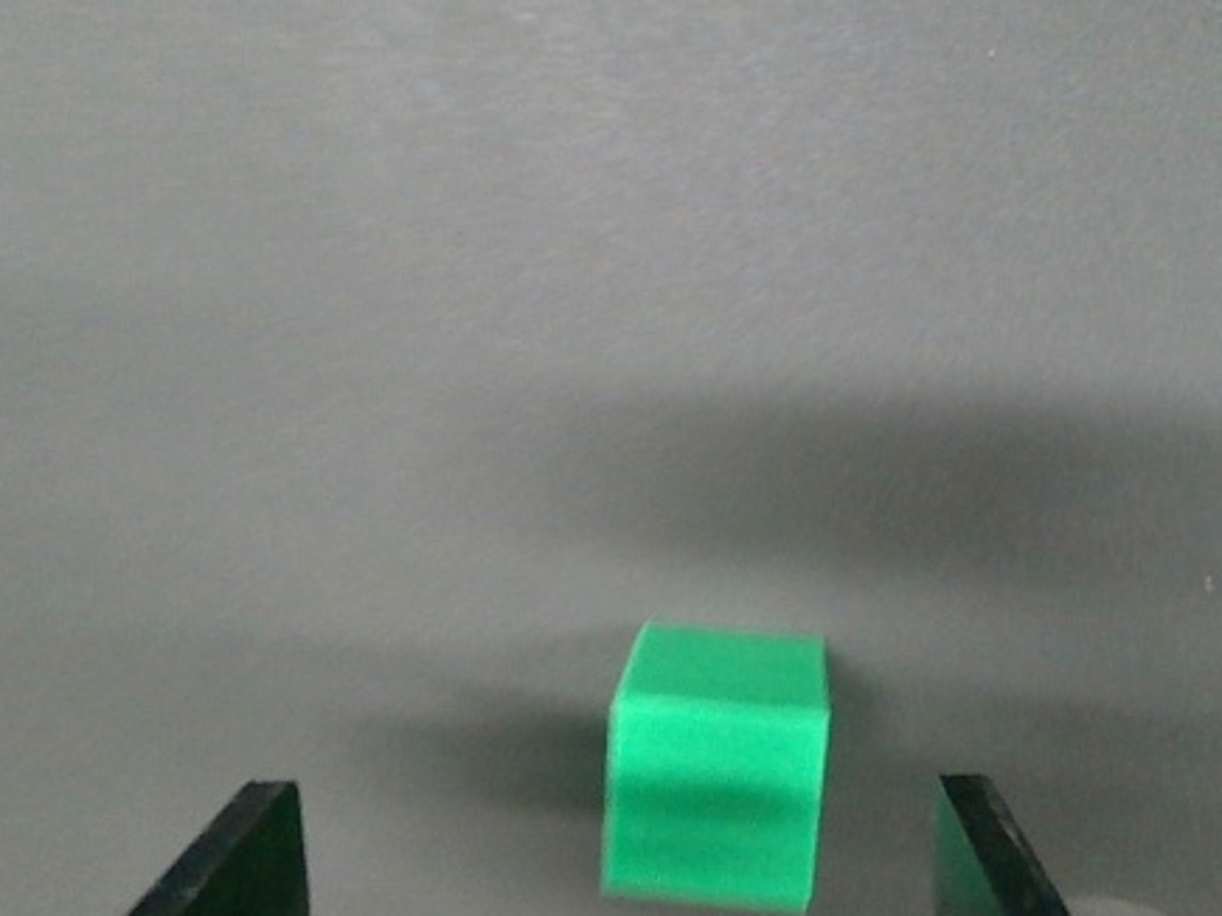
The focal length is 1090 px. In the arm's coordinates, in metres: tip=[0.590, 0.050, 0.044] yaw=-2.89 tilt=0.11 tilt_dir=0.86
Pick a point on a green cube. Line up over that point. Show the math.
Green cube: at (723, 715)
Where the gripper would land: (635, 809)
Offset right in the image ~ 0.015 m
Offset up in the image ~ 0.017 m
Image right, in the arm's axes = (cos(yaw), sin(yaw)) = (cos(-2.89), sin(-2.89)) = (-0.969, -0.249)
Image up, in the arm's axes = (-sin(yaw), cos(yaw)) = (0.249, -0.969)
Move = offset right * image right + offset up * image up = 0.015 * (-0.969, -0.249) + 0.017 * (0.249, -0.969) = (-0.010, -0.020) m
New position = tip + move = (0.590, 0.050) + (-0.010, -0.020) = (0.580, 0.030) m
Distance to move = sqrt((-0.010)**2 + (-0.020)**2) = 0.022 m
Already lined up (within 0.02 m)? 0.022 >= 0.02, so no
